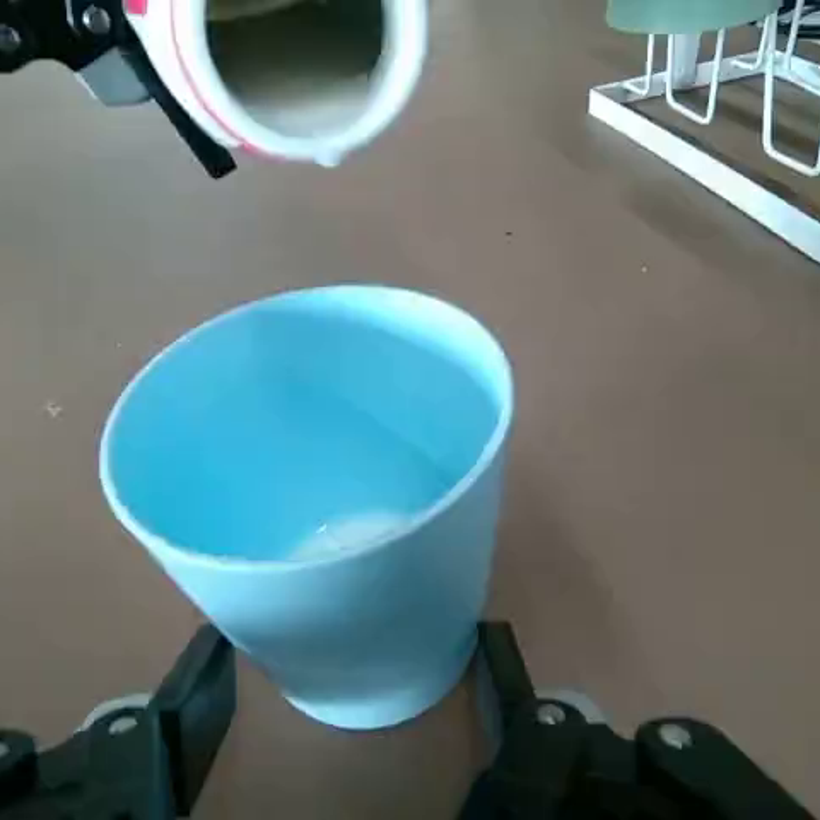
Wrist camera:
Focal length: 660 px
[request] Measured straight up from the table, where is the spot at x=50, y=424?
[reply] Its height is 0.0 cm.
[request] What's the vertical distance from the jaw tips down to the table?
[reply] The tips are 1.7 cm up.
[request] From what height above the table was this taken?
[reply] The camera is at 16.0 cm.
